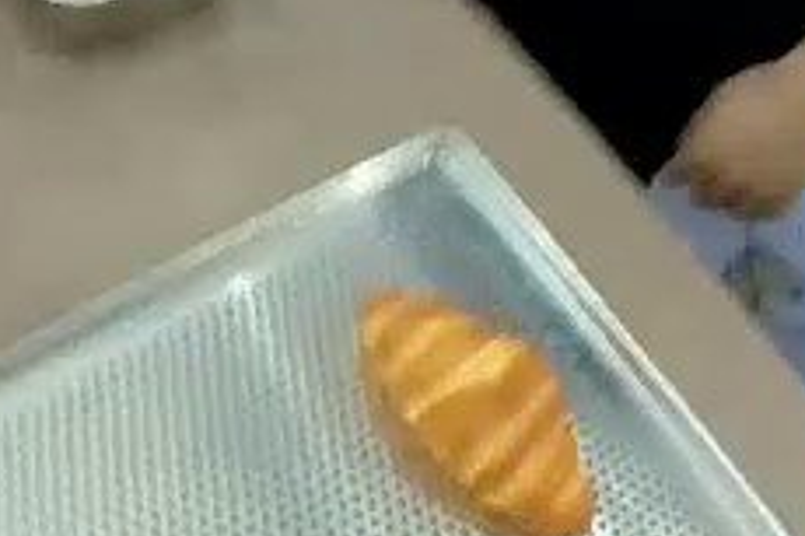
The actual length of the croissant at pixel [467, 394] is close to 14 cm.
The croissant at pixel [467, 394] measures 7 cm across.
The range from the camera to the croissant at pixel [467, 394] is 56 cm.
